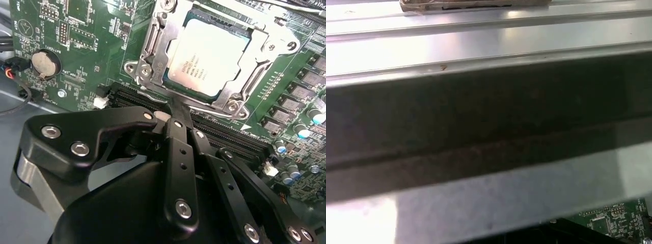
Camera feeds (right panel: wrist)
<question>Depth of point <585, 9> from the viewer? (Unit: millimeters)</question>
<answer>234mm from the camera.</answer>
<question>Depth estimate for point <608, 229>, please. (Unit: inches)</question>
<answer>7.1in, roughly.</answer>
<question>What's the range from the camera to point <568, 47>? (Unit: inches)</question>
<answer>Roughly 8.9in from the viewpoint.</answer>
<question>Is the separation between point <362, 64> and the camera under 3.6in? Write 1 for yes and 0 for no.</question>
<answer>0</answer>
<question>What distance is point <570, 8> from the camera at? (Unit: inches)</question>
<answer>Approximately 9.1in.</answer>
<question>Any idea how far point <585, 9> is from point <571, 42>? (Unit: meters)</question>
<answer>Close to 0.048m.</answer>
